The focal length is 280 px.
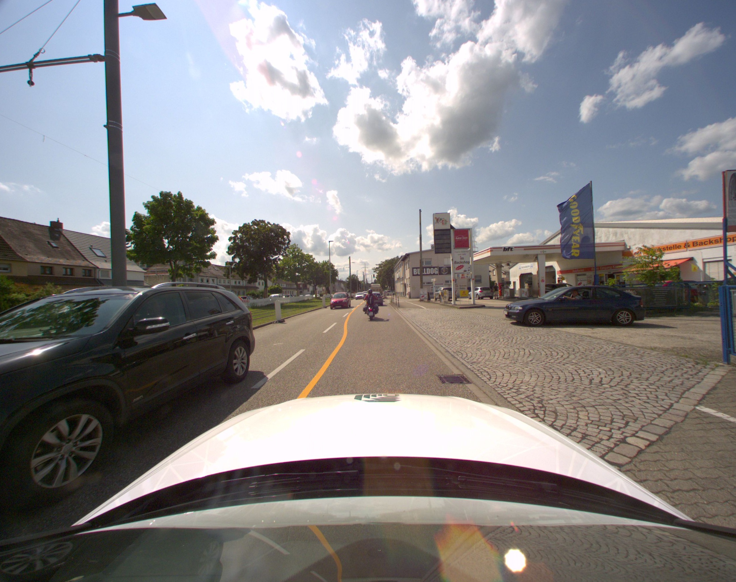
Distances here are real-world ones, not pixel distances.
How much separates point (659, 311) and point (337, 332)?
14.4m

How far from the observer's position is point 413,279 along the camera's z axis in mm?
46051

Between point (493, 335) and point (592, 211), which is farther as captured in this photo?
point (592, 211)

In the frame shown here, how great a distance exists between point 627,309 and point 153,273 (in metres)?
56.9

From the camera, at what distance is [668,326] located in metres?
8.84

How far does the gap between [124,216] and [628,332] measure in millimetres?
13919

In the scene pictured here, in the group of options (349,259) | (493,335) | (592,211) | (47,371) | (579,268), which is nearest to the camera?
(47,371)

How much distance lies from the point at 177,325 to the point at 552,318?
35.0 feet

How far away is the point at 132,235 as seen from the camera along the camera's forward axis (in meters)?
20.0

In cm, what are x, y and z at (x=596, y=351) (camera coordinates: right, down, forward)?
(470, 128, 580)

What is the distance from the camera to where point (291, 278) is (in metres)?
52.6

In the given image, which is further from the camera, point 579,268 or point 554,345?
point 579,268

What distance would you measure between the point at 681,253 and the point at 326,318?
2602 cm

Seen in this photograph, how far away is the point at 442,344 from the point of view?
24.6 feet

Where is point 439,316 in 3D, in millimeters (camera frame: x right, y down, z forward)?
(3537, 1429, 14651)

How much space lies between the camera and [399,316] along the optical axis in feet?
54.4

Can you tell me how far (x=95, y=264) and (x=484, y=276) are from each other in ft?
199

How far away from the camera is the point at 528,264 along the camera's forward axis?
40.5 meters

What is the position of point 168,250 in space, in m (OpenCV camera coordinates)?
(-14.67, -2.76, 19.73)

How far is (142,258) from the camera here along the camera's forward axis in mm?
20841

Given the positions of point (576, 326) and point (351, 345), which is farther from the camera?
point (576, 326)

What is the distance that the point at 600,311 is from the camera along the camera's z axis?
9.30 metres

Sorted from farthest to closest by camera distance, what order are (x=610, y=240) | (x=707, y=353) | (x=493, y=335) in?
(x=610, y=240) → (x=493, y=335) → (x=707, y=353)
